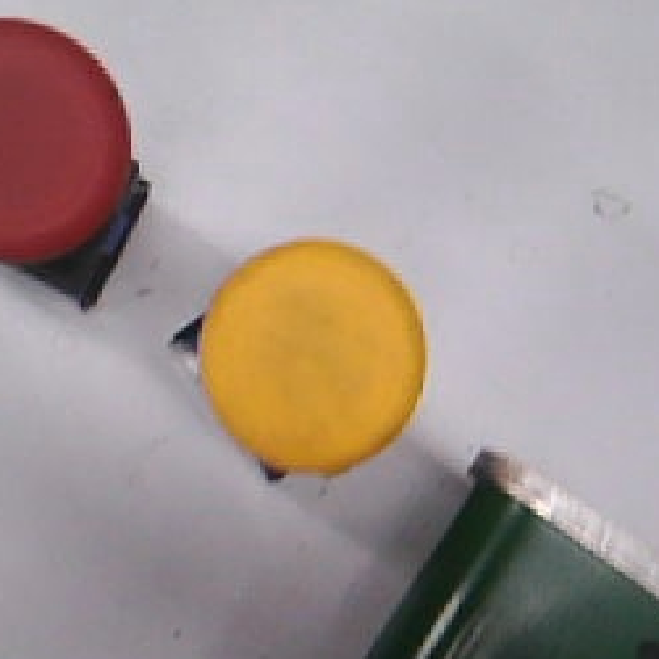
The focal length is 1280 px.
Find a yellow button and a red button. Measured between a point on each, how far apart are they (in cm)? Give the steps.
Yellow button: at (313, 355), depth: about 21.2 cm
Red button: at (6, 119), depth: about 20.6 cm
Difference in the image plane: about 6.1 cm
Depth difference = 21.2 - 20.6 = 0.6 cm
Distance = sqrt(difference in the image plane^2 + depth difference^2) = sqrt(6.1^2 + 0.6^2) = 6.1 cm
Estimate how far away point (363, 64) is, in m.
0.29
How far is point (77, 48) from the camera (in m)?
0.21
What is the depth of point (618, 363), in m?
0.30
